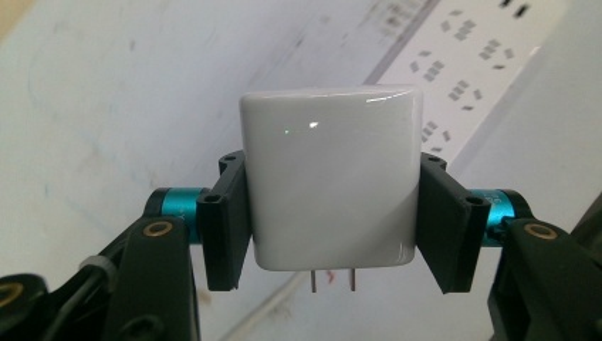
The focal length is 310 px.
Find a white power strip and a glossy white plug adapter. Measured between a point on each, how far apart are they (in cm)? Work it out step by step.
White power strip: at (470, 47), depth: about 24.7 cm
Glossy white plug adapter: at (331, 138), depth: about 8.4 cm
Offset across the image: about 15.7 cm
Depth offset = 24.7 - 8.4 = 16.3 cm
Straight-line distance = sqrt(offset across the image^2 + depth offset^2) = sqrt(15.7^2 + 16.3^2) = 22.6 cm
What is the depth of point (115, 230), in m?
0.271
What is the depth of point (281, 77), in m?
0.275
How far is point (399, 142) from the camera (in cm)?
8.4
